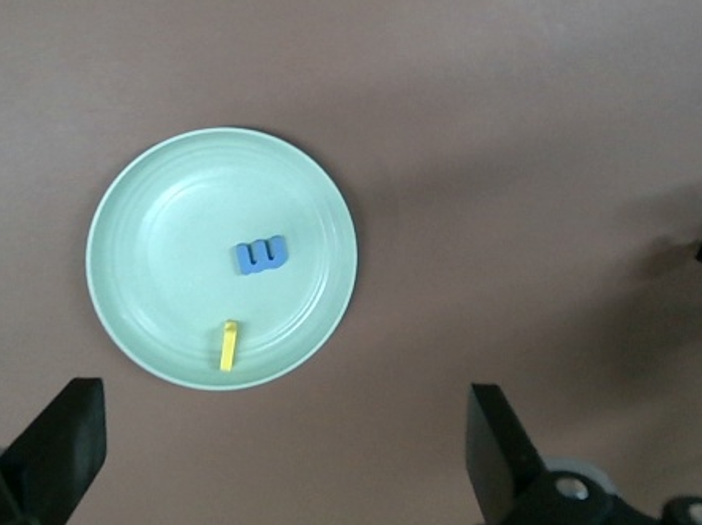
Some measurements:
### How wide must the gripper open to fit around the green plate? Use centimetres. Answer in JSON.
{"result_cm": 19.9}

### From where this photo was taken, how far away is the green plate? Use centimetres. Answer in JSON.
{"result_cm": 47.0}

